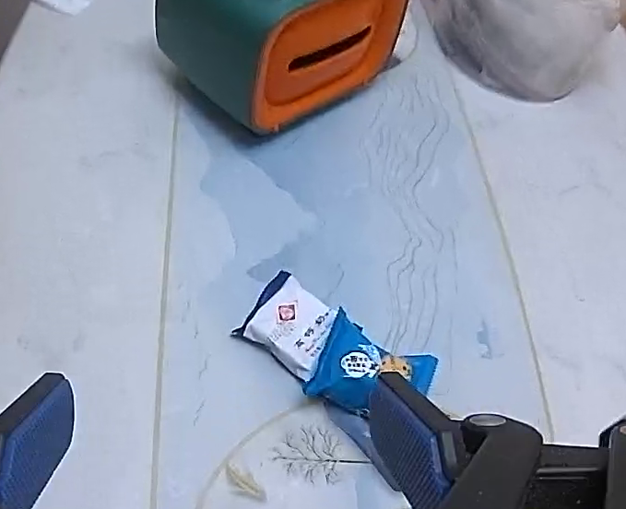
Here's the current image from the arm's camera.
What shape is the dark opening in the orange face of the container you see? A long, narrow slot
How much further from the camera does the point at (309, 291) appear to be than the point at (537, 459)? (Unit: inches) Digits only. 16.9
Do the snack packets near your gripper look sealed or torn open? They look sealed.
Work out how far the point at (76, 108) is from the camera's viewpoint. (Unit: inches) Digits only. 23.5
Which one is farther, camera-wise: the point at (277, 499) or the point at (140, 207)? point at (140, 207)
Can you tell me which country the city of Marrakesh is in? Morocco
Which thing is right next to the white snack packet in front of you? A bright blue snack packet is right next to it.
